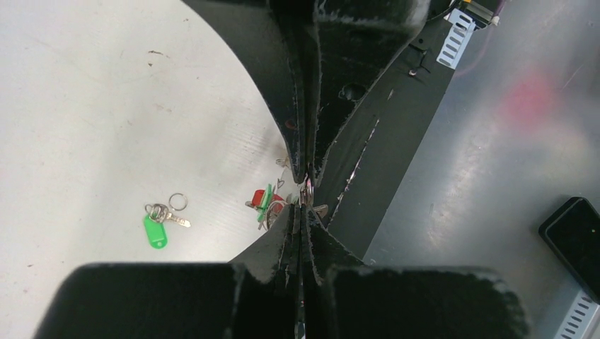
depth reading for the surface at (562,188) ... 0.45 m
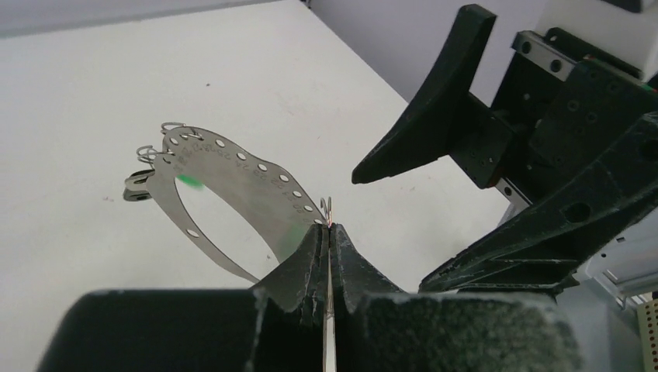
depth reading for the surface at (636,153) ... 0.12 m
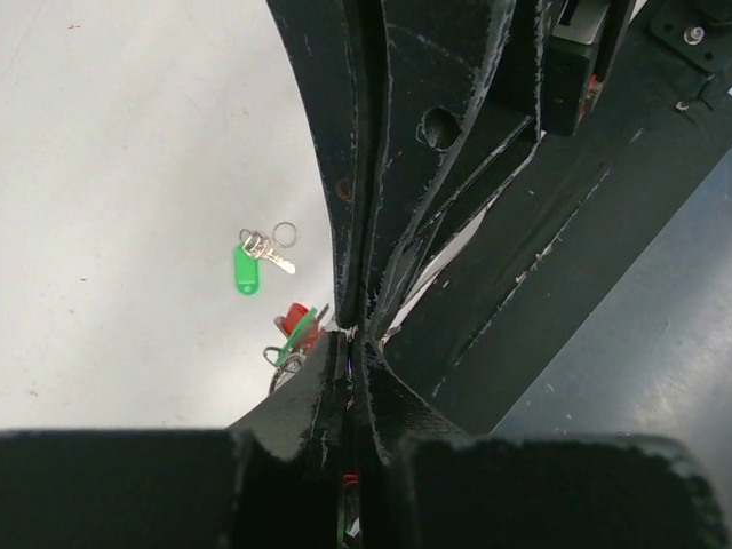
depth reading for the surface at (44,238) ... 0.48 m
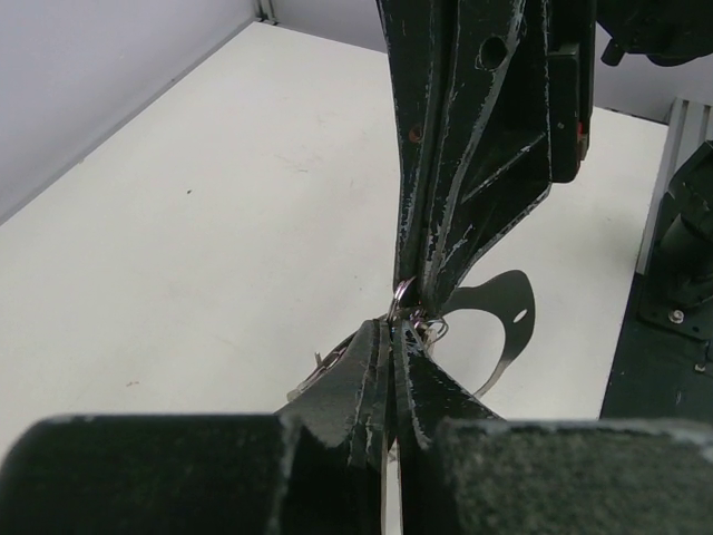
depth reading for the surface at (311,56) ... 0.79 m
